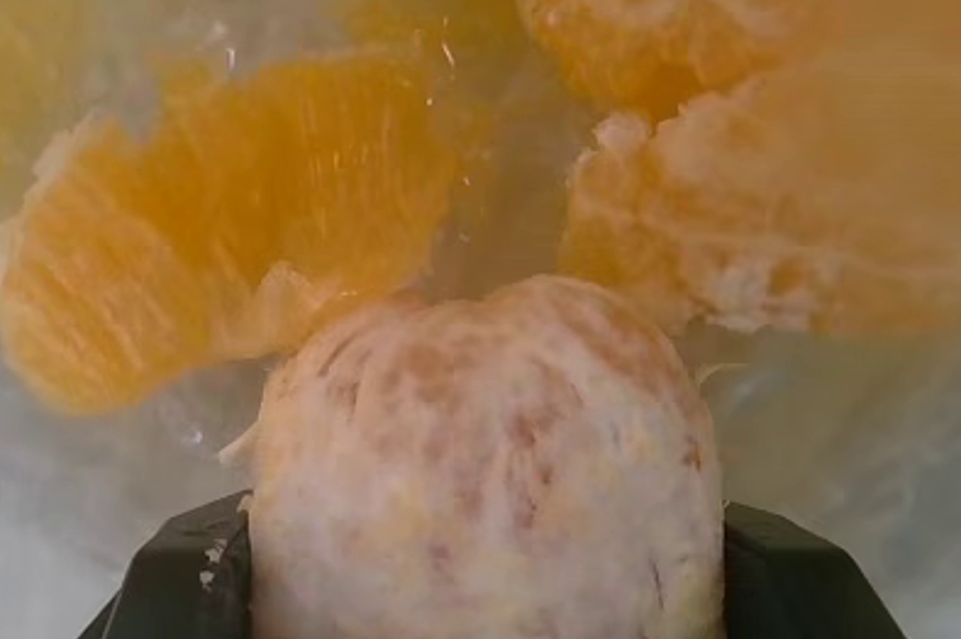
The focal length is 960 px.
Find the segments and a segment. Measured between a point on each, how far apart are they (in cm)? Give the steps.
Segments: at (237, 223), depth ≈ 8.1 cm
Segment: at (489, 601), depth ≈ 6.8 cm
Gap across the image ≈ 3.6 cm
Depth gap = 8.1 - 6.8 = 1.3 cm
Straight-line distance = √(gap across the image² + depth gap²) = √(3.6² + 1.3²) = 3.8 cm
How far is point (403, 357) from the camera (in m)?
0.074
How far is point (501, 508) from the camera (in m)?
0.068
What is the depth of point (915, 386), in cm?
9.2
